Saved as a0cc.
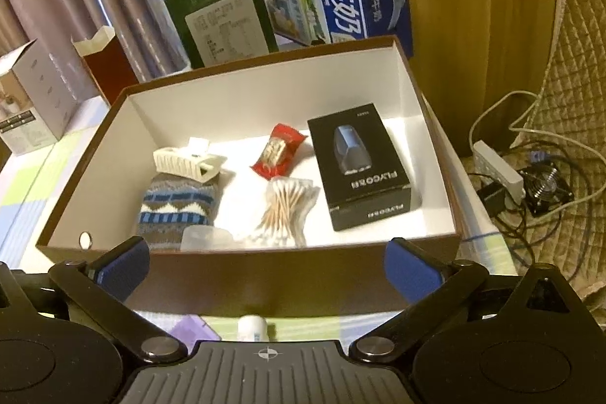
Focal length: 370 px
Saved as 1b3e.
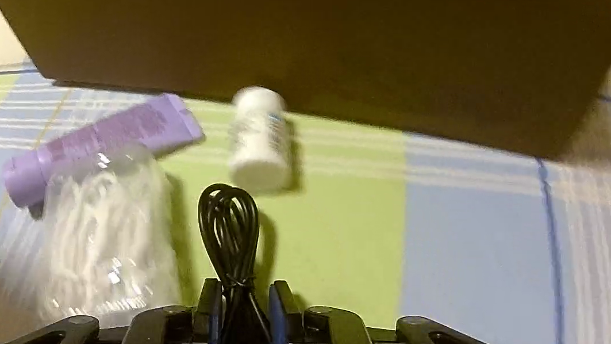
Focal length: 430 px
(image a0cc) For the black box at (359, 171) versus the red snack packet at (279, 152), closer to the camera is the black box.
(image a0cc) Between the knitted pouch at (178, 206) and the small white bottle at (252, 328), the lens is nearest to the small white bottle.
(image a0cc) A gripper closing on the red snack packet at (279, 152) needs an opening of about 36 mm.
